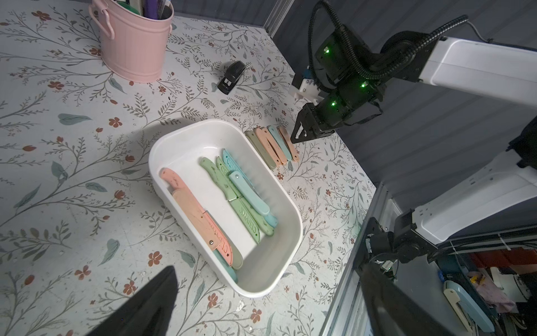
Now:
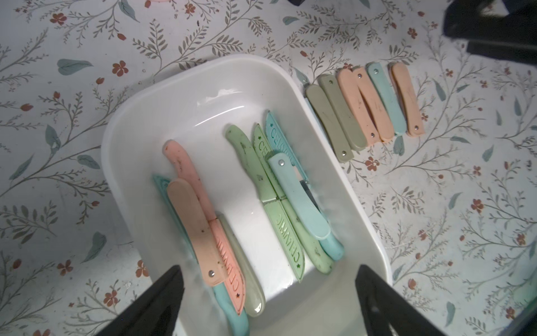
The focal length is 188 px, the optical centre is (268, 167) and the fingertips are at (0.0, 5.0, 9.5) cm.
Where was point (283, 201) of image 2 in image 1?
[241, 199]
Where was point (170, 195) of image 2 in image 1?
[175, 199]
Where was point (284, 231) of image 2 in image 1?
[244, 216]
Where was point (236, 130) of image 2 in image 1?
[207, 160]
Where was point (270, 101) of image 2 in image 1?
[226, 144]
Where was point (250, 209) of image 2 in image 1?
[222, 206]
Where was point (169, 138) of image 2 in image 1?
[162, 166]
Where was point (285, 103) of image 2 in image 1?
[237, 145]
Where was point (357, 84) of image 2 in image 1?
[265, 136]
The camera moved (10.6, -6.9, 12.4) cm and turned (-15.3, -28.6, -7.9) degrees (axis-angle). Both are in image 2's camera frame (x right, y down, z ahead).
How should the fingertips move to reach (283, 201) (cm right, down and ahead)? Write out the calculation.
In image 1: (241, 199)
Lens distortion: small
Without the rotation = (241, 199) rotated by (15.3, 28.6, 7.9) degrees = (337, 151)
Parallax in x = 337 - 283 = 54 px
Pixels from centre = 337 - 268 = 69 px
Depth = (focal length × move right - pixels from centre × move ahead) / parallax = (188 × 10.6 - 69 × 12.4) / 54 = (1992.8 - 855.6) / 54 = 1137.2 / 54 = 21.1 cm
Right of the camera ≈ 1.6 cm
Down from the camera ≈ 3.5 cm
From the fingertips = (right, down, depth) - fingertips = (1.6, 3.5, 21.1) - (0.0, 5.0, 9.5) = (1.6, -1.5, 11.6) cm
Is that point where the fingertips would close? no
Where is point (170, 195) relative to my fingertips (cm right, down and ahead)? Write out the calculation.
In image 1: (175, 199)
Lens distortion: small
Without the rotation = (175, 199) rotated by (15.3, 28.6, 7.9) degrees = (276, 141)
Parallax in x = 276 - 170 = 106 px
Pixels from centre = 276 - 268 = 8 px
Depth = (focal length × move right - pixels from centre × move ahead) / parallax = (188 × 10.6 - 8 × 12.4) / 106 = (1992.8 - 99.2) / 106 = 1893.6 / 106 = 17.9 cm
Right of the camera ≈ -9.4 cm
Down from the camera ≈ 2.4 cm
From the fingertips = (right, down, depth) - fingertips = (-9.4, 2.4, 17.9) - (0.0, 5.0, 9.5) = (-9.4, -2.6, 8.4) cm
Is that point where the fingertips would close? no
